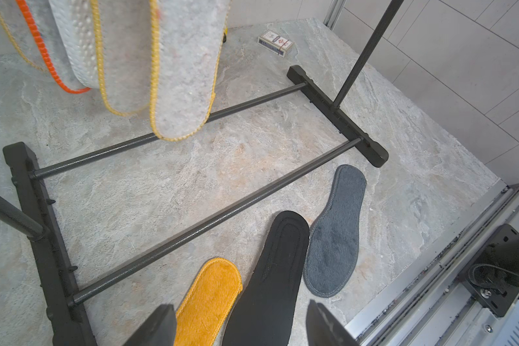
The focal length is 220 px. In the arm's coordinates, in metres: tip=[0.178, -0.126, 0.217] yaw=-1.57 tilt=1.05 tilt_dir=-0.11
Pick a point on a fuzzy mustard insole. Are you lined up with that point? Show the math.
Fuzzy mustard insole: at (204, 309)
Going straight down, the gripper lands at: (212, 326)
Error right in the picture ≈ -0.011 m
Error up in the picture ≈ 0.018 m
Picture right, in the arm's axes = (cos(yaw), sin(yaw)) = (cos(-1.57), sin(-1.57)) = (0.001, -1.000)
Picture up, in the arm's axes = (-sin(yaw), cos(yaw)) = (1.000, 0.001)
Move = error right × picture right + error up × picture up = -0.011 × (0.001, -1.000) + 0.018 × (1.000, 0.001) = (0.018, 0.011) m
Goal = tip + move = (0.178, -0.126) + (0.018, 0.011) = (0.196, -0.115) m
Distance to move = √(0.018² + 0.011²) = 0.021 m
Lined up (within 0.02 m)? 0.021 ≥ 0.02, so no
